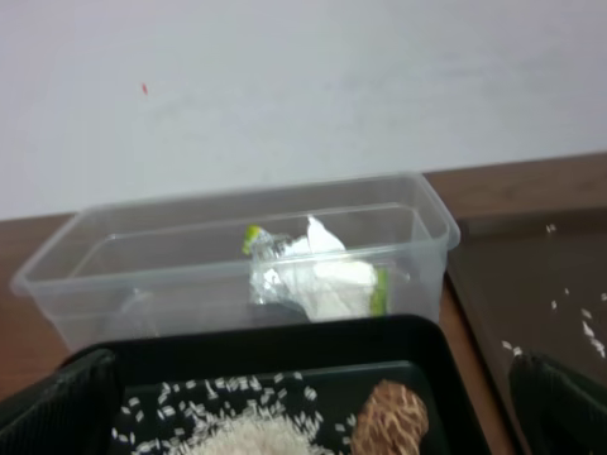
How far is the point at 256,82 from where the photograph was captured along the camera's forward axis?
55.6 cm

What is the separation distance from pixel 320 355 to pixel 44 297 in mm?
196

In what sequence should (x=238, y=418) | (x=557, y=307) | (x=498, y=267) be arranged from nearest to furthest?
(x=238, y=418), (x=557, y=307), (x=498, y=267)

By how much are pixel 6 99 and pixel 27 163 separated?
0.09 meters

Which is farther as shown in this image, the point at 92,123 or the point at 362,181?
the point at 92,123

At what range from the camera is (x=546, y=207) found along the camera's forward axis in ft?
1.59

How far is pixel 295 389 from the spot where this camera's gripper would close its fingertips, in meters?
0.22

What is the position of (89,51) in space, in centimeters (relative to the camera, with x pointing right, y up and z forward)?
(-27.5, 22.7, 53.5)

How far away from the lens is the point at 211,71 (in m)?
0.55

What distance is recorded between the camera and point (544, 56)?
54.3cm

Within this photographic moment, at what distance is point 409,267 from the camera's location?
0.28 metres

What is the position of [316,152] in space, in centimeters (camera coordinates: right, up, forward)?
(2.0, 11.0, 60.4)

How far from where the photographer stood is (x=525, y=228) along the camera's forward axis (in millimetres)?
445

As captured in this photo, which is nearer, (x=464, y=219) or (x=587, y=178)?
(x=464, y=219)

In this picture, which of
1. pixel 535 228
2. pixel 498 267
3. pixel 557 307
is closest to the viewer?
pixel 557 307

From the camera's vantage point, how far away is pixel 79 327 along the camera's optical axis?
30.4cm

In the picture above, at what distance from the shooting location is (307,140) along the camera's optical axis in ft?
1.95

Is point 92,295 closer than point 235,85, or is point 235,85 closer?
point 92,295

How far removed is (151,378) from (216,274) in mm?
108

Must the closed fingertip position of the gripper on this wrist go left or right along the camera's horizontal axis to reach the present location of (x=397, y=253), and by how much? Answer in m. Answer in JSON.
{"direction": "right", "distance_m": 0.060}

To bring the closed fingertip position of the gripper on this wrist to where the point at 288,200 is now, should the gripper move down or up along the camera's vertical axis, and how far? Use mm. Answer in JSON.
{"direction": "up", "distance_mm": 60}

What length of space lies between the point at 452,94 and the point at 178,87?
0.38 meters

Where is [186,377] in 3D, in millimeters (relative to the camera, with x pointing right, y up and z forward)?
(-88, -114, 314)

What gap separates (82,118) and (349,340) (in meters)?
0.50

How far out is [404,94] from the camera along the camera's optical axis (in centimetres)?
56.6

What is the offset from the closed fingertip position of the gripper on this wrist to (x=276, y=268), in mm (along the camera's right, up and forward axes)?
(-21, 6, 182)

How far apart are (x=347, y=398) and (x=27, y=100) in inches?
22.43
